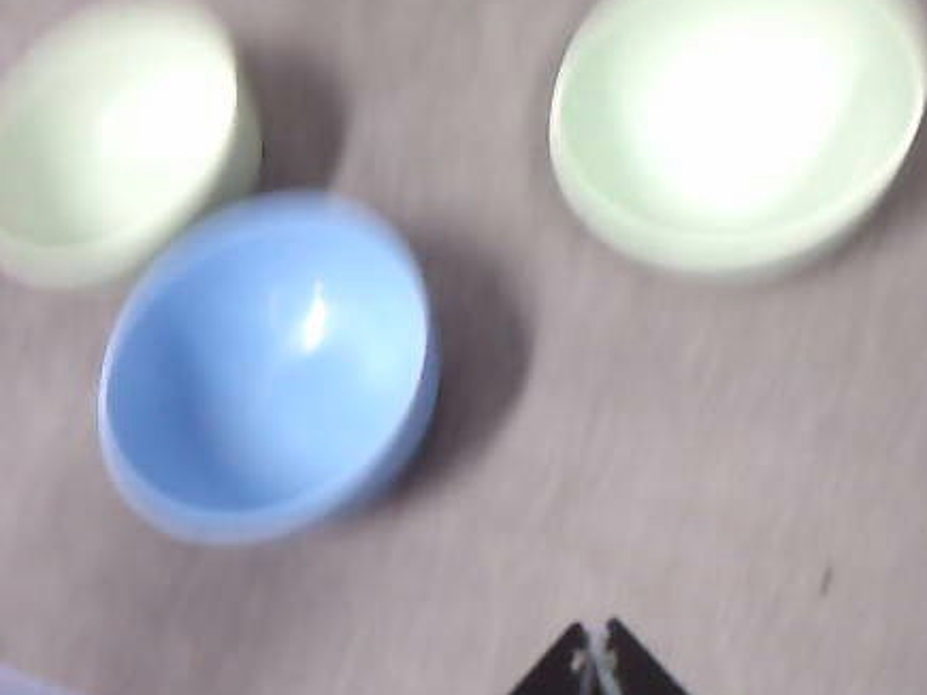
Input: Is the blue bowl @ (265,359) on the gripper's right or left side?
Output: left
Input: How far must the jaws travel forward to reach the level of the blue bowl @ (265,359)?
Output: 0.30 m
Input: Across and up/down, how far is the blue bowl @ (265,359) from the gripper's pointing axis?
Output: 0.14 m left, then 0.04 m down
